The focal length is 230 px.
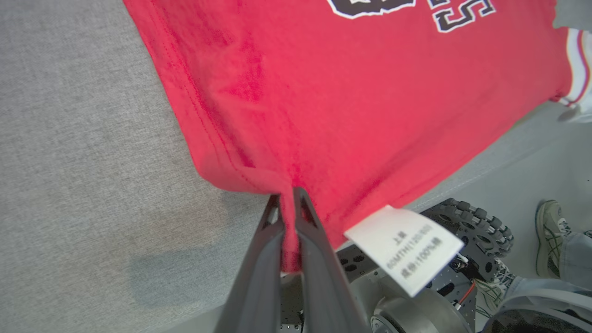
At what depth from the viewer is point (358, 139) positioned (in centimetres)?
16.9

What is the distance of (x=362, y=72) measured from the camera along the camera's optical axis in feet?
0.564

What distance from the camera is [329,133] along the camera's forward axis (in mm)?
164

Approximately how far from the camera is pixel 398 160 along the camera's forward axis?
0.581ft

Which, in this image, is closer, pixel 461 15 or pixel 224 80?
pixel 224 80

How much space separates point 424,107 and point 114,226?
244 mm

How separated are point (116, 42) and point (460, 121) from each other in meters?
0.269

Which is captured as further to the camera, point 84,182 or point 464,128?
point 464,128

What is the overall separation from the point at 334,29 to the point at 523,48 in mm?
204

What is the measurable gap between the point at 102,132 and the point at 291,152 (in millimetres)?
118

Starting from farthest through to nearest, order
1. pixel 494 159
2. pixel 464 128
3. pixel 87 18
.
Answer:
pixel 494 159 → pixel 464 128 → pixel 87 18

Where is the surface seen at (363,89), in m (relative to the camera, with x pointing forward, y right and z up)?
(0.172, 0.052, 0.055)

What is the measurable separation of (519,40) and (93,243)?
1.298 feet

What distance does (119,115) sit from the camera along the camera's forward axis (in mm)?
139

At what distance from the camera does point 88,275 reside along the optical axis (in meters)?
0.140

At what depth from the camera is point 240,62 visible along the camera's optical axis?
0.488 ft

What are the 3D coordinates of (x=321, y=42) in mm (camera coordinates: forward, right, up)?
(163, 19, 86)

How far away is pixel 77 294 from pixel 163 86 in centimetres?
14.5

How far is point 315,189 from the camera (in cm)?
15.4

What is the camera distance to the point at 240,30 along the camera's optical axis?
0.492 feet

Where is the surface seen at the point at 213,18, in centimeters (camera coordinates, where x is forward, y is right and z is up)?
(14.4, -5.3, 9.3)

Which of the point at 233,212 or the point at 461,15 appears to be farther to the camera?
the point at 461,15

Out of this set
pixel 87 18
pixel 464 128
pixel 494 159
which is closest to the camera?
pixel 87 18
